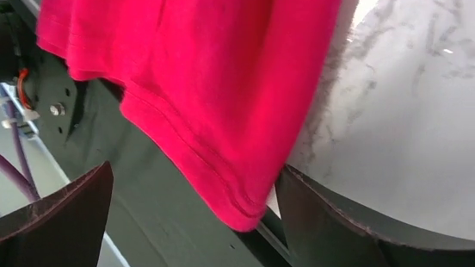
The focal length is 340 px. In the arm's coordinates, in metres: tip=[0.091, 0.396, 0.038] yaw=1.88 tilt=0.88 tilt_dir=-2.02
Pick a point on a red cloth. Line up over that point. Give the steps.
Red cloth: at (206, 15)
Going straight down, the gripper lands at: (216, 161)
Error right in the image ≈ 0.004 m
Error up in the image ≈ 0.066 m
Image right, in the arm's axes = (cos(yaw), sin(yaw)) = (cos(1.88), sin(1.88)) = (-0.304, 0.953)
Image up, in the arm's axes = (-sin(yaw), cos(yaw)) = (-0.953, -0.304)
Move = error right · image right + error up · image up = 0.004 · (-0.304, 0.953) + 0.066 · (-0.953, -0.304) = (-0.064, -0.016) m
Target = tip + move = (0.091, 0.396) + (-0.064, -0.016) = (0.027, 0.380) m
Distance to move = √((-0.064)² + (-0.016)²) = 0.066 m
Already lined up (within 0.02 m)? 0.066 ≥ 0.02, so no
